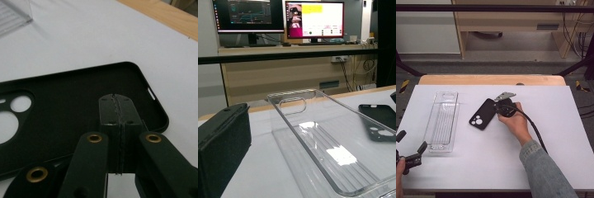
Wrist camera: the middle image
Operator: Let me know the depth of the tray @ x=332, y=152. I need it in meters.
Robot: roughly 0.276 meters
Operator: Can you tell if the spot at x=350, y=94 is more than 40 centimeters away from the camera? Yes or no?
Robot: yes
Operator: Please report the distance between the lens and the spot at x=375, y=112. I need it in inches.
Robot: roughly 15.9 inches
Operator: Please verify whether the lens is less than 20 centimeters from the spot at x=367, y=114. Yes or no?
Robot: no
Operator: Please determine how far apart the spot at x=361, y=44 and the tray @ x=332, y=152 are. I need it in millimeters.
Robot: roughly 1676 millimeters
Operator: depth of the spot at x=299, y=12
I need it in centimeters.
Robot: roughly 175.2 centimeters
